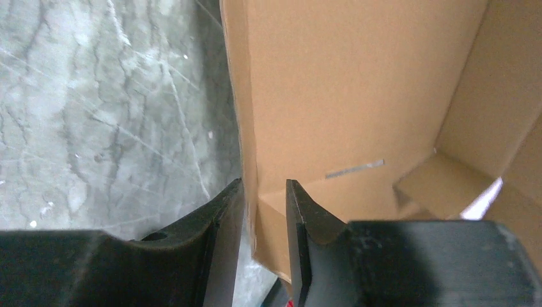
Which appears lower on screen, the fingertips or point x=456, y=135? the fingertips
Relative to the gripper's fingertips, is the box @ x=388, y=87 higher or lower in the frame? higher
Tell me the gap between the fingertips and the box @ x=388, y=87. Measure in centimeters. 12.7
